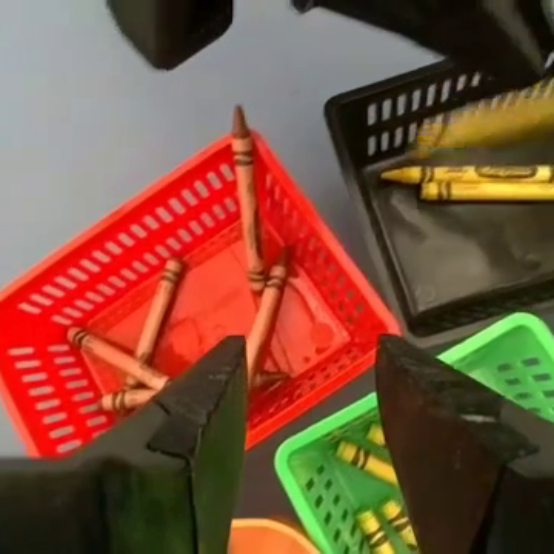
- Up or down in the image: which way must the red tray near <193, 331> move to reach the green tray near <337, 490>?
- Down
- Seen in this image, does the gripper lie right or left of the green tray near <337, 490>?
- Left
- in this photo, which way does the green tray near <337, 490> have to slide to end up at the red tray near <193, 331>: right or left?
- Left
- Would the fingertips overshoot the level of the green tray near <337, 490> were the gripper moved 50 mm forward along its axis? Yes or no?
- No
